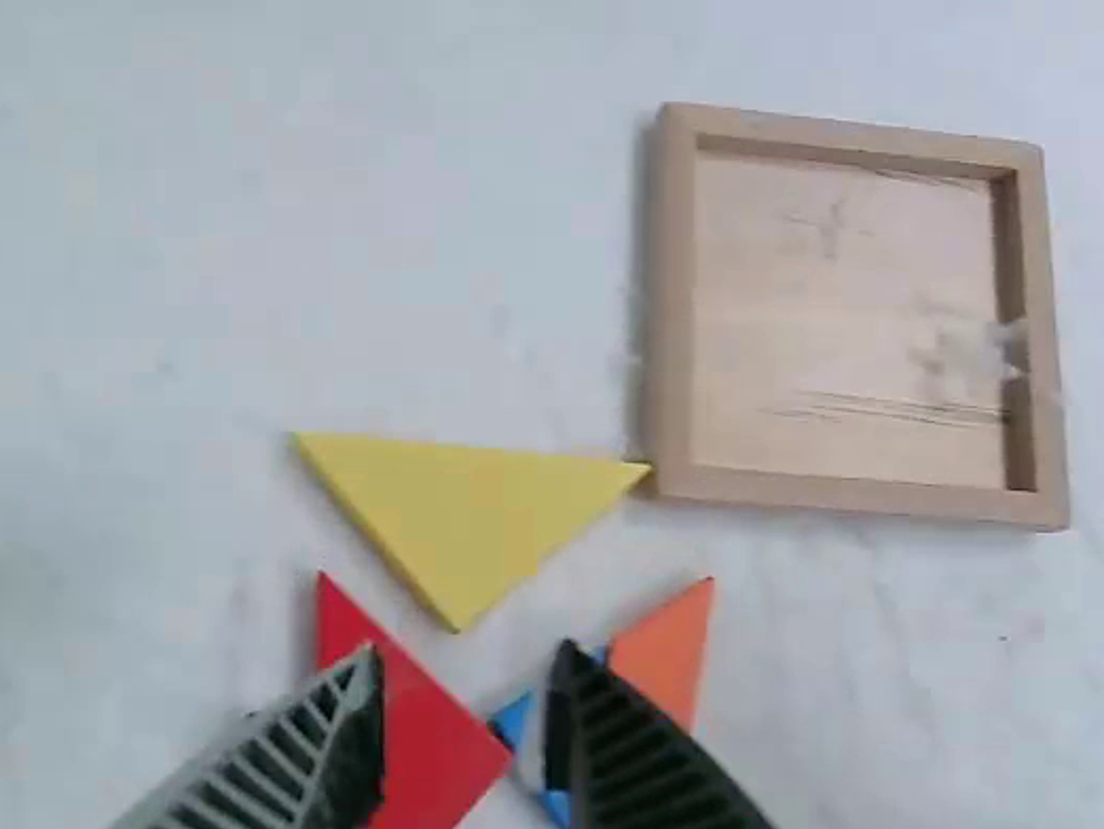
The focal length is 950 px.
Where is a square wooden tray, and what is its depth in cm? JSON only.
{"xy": [671, 299], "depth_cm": 27.2}
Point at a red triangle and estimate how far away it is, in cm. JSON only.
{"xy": [413, 772], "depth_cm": 23.1}
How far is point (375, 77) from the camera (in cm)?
28.2
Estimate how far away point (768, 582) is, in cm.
26.0
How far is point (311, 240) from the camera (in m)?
0.27
